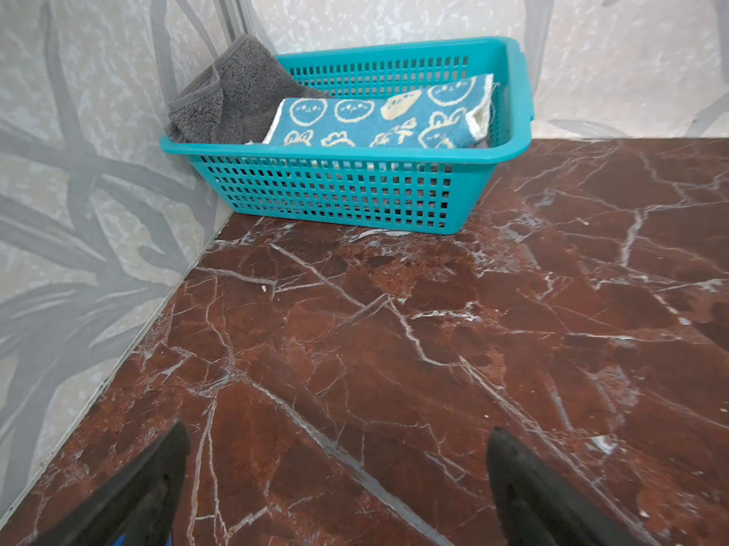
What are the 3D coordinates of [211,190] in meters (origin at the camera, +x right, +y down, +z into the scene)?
(-0.228, -0.114, 0.432)

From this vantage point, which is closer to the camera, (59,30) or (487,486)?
(487,486)

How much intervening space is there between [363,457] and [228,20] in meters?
0.525

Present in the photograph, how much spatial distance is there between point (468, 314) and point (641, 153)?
308 millimetres

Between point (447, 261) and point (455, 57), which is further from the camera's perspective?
point (455, 57)

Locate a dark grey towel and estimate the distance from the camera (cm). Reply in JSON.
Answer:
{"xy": [230, 103], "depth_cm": 35.8}

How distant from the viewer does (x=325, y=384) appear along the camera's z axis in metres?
0.239

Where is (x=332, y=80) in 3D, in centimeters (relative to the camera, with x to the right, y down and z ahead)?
(-5.0, -26.9, 45.3)

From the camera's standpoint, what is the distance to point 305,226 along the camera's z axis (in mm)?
361

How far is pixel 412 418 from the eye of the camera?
220 mm

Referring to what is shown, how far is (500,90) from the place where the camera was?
1.095ft

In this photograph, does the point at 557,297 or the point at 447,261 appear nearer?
the point at 557,297

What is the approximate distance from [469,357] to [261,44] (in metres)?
0.445

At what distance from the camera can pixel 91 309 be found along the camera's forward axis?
0.944 feet

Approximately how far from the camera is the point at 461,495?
0.627ft

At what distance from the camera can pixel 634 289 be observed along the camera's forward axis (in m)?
0.275

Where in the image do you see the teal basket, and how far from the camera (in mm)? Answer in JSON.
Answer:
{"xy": [325, 189], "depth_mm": 305}

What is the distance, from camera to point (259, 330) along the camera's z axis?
0.275 metres

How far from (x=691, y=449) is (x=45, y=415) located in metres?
0.490
